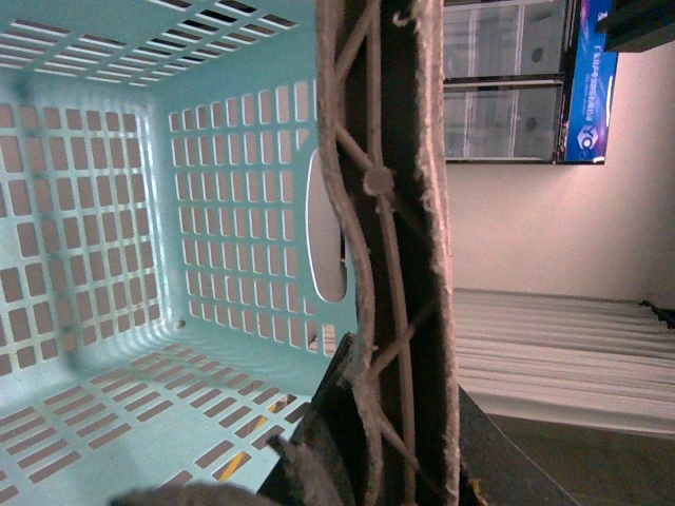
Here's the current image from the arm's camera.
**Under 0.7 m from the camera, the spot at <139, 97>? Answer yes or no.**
Yes.

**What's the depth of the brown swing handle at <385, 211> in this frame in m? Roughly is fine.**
0.08 m.

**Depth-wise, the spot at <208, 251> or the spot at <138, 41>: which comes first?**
The spot at <138, 41>.

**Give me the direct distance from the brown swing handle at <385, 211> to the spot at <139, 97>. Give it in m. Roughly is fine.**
0.32 m.

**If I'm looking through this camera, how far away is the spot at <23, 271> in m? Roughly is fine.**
0.28 m.

